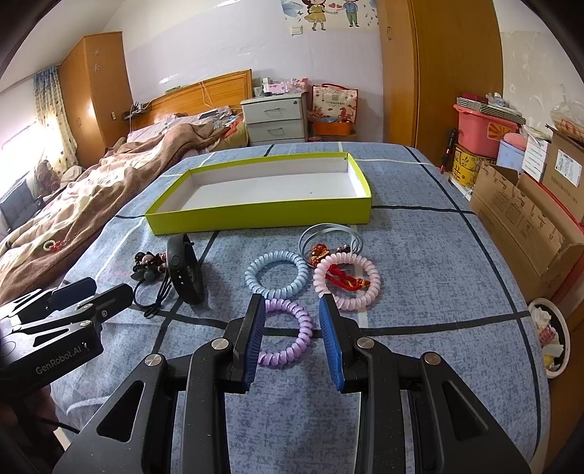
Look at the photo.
distance from the table at pixel [438, 255] to the tray at pixel [262, 213] is roughly 0.19 m
The camera's distance to the table at pixel [438, 255] comes out to 0.19 m.
The direct distance between the spot at [122, 141] and the spot at [312, 339] works out to 2.48 m.
In this photo, of the tray at pixel [262, 213] and the spot at [273, 304], the one closer to the camera is the spot at [273, 304].
Measured in 3D, the distance from the spot at [214, 252] to the spot at [387, 87] is 1.69 m.
